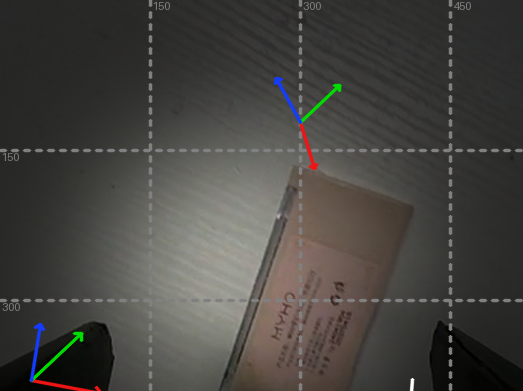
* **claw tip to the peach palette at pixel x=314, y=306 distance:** 75 millimeters
